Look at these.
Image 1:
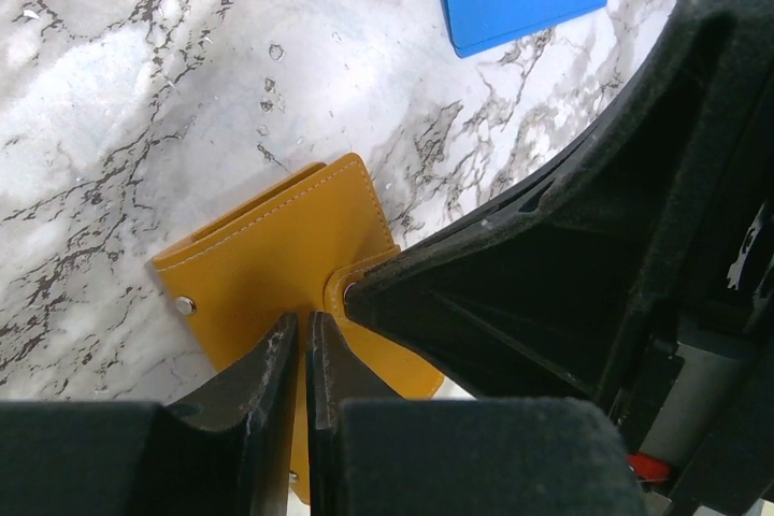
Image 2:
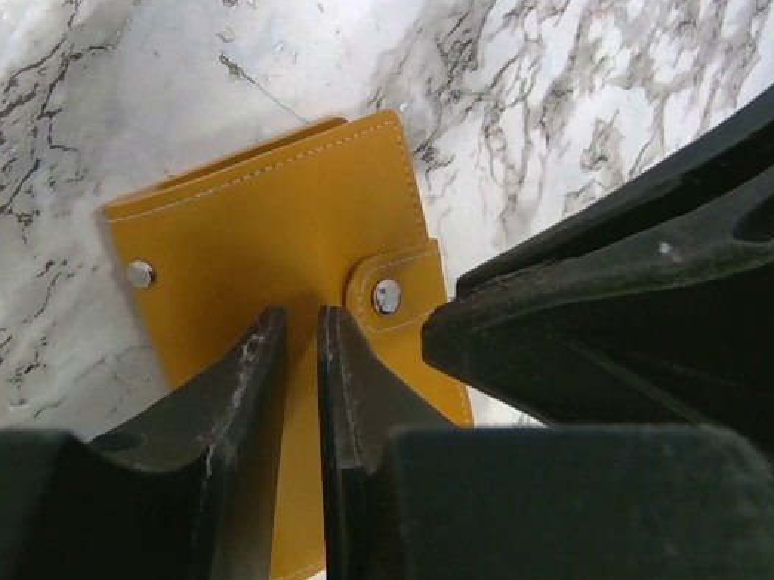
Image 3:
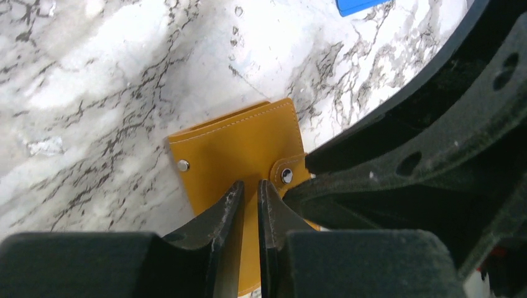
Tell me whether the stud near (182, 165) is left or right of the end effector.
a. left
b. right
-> a.
